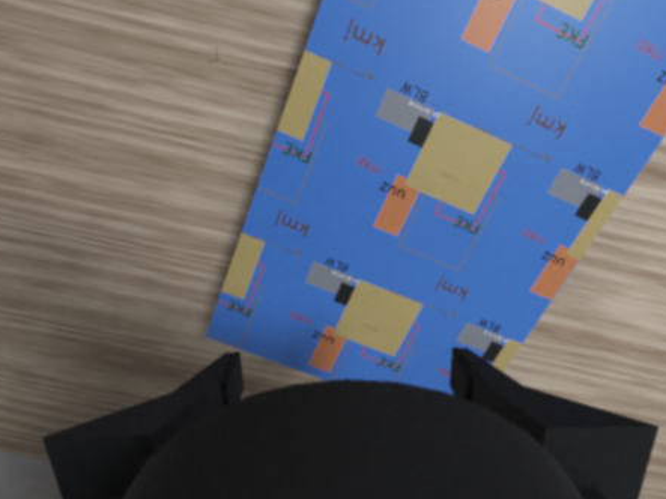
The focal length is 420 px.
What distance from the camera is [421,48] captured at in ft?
0.58

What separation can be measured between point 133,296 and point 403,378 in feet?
0.53

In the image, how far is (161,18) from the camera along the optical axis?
0.19 metres

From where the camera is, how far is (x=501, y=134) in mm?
187

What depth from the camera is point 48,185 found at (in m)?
0.22

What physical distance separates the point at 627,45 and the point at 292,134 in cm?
14.5

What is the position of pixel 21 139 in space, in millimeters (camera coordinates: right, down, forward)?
(-155, -55, 211)

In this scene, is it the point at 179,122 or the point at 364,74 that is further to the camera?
the point at 179,122

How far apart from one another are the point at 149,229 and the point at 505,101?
18.7cm

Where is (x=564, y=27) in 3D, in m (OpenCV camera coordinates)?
(0.095, -0.091, 0.172)

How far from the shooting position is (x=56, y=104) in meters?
0.20

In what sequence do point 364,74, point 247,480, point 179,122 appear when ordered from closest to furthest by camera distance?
1. point 247,480
2. point 364,74
3. point 179,122

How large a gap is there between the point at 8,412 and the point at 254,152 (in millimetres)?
242

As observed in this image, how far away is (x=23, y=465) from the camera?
0.916ft

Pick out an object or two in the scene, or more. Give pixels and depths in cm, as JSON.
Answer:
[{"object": "book", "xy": [454, 161], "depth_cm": 19.2}]

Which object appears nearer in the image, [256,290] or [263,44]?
[263,44]

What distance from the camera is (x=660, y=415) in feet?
0.83

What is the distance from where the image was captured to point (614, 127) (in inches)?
7.23
